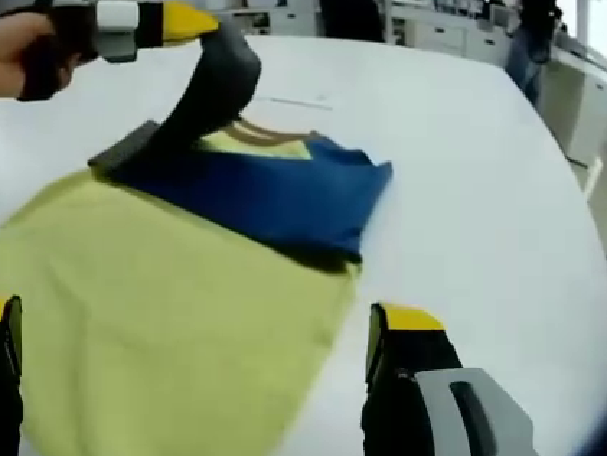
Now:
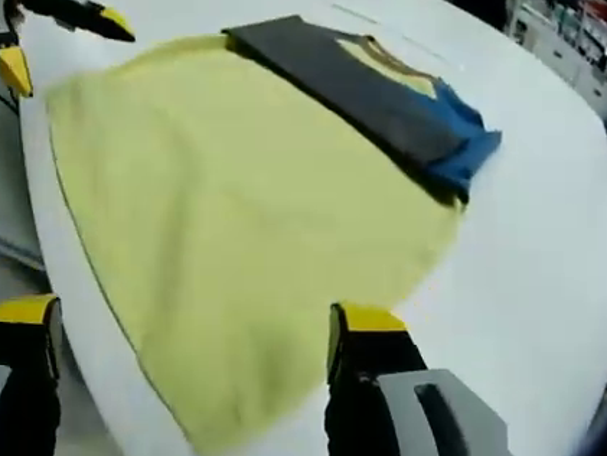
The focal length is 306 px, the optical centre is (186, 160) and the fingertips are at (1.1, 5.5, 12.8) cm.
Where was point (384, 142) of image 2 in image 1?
[260, 233]
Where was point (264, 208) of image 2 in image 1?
[150, 345]
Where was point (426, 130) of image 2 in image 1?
[303, 202]
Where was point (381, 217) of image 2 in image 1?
[267, 315]
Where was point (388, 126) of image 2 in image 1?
[262, 214]
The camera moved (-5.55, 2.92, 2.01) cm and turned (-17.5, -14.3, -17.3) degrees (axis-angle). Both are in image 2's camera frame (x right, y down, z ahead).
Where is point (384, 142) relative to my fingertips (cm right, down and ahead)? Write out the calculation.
In image 1: (260, 233)
Lens distortion: too large to triangulate
Depth by eye ~ 22.0 cm
Right of the camera ~ 16.8 cm
Down from the camera ~ -1.5 cm
From the fingertips = (right, down, depth) - fingertips = (16.8, -1.5, 22.0) - (1.1, 5.5, 12.8) = (15.7, -7.0, 9.2) cm
Is that point where the fingertips would close? no
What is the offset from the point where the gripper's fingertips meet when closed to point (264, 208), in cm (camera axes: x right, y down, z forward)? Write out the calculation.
In image 1: (150, 345)
Lens distortion: too large to triangulate
Depth by eye ~ 19.7 cm
Right of the camera ~ 5.2 cm
Down from the camera ~ 3.2 cm
From the fingertips = (right, down, depth) - fingertips = (5.2, 3.2, 19.7) - (1.1, 5.5, 12.8) = (4.1, -2.3, 6.9) cm
Is that point where the fingertips would close? no
